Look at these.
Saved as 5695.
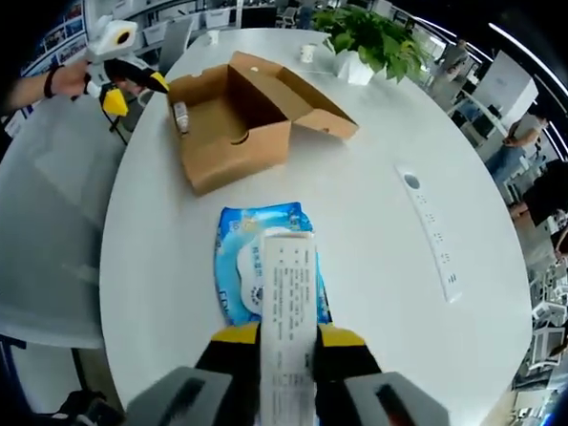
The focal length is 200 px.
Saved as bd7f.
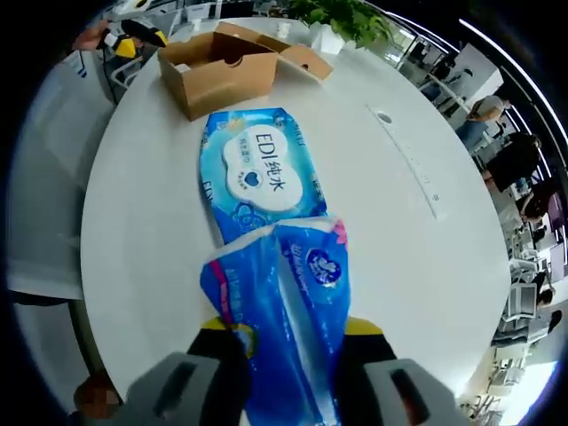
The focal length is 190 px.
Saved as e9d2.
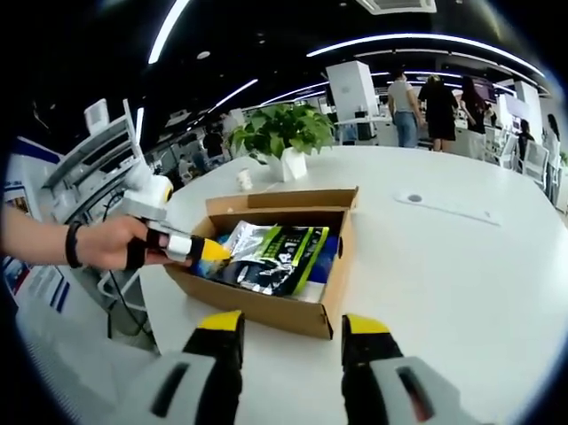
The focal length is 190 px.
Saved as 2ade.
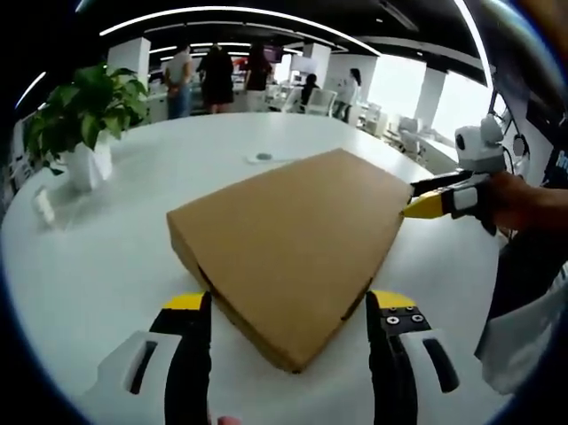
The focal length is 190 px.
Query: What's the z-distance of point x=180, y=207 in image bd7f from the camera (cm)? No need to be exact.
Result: The distance between the lens and point x=180, y=207 in image bd7f is 18 cm.
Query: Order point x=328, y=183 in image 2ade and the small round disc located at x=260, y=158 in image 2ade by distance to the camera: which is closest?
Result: Out of point x=328, y=183 in image 2ade and the small round disc located at x=260, y=158 in image 2ade, closest to the camera is point x=328, y=183 in image 2ade.
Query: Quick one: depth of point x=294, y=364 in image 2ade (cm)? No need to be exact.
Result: Point x=294, y=364 in image 2ade is at a depth of 7 cm.
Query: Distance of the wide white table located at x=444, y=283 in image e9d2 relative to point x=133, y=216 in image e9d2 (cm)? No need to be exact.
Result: Point x=133, y=216 in image e9d2 and the wide white table located at x=444, y=283 in image e9d2 sit about 44 cm from each other.
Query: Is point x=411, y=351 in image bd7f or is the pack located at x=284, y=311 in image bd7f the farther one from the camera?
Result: Of point x=411, y=351 in image bd7f and the pack located at x=284, y=311 in image bd7f, the one farther from the camera is point x=411, y=351 in image bd7f.
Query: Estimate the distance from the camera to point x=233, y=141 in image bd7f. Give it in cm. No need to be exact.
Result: From the look of it, point x=233, y=141 in image bd7f is 18 cm from the camera.
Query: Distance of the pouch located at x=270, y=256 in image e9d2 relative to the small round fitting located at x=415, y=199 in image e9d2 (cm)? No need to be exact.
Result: The distance from the small round fitting located at x=415, y=199 in image e9d2 to the pouch located at x=270, y=256 in image e9d2 is 38 cm.
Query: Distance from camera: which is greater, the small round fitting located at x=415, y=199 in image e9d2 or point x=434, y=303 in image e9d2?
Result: Looking at the small round fitting located at x=415, y=199 in image e9d2 and point x=434, y=303 in image e9d2, the one further back is the small round fitting located at x=415, y=199 in image e9d2.
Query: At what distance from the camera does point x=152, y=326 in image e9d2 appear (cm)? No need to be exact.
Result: The image puts point x=152, y=326 in image e9d2 at a depth of 26 cm.
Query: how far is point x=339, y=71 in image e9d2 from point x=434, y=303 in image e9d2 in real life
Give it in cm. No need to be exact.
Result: Measured point to point, point x=434, y=303 in image e9d2 and point x=339, y=71 in image e9d2 are 598 cm apart.
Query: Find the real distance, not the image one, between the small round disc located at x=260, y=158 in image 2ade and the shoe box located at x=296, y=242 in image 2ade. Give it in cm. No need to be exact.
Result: Straight-line distance, the small round disc located at x=260, y=158 in image 2ade to the shoe box located at x=296, y=242 in image 2ade: 36 cm.
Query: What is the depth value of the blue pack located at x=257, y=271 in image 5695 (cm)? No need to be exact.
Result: The distance from the camera to the blue pack located at x=257, y=271 in image 5695 is 21 cm.
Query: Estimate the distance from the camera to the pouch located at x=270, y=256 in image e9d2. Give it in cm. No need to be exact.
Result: The camera depth at the pouch located at x=270, y=256 in image e9d2 is 24 cm.
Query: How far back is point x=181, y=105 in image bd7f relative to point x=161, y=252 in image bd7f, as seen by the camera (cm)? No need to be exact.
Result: Point x=181, y=105 in image bd7f is farther from the camera than point x=161, y=252 in image bd7f by 7 cm.
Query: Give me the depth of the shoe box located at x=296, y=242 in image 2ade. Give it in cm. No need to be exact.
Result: The shoe box located at x=296, y=242 in image 2ade lies at roughly 13 cm from the camera.
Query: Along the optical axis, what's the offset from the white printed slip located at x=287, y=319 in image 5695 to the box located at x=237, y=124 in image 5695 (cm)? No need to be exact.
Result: The additional distance from the camera to the box located at x=237, y=124 in image 5695, beyond the white printed slip located at x=287, y=319 in image 5695, is 29 cm.
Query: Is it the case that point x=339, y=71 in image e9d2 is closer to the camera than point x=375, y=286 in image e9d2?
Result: nope
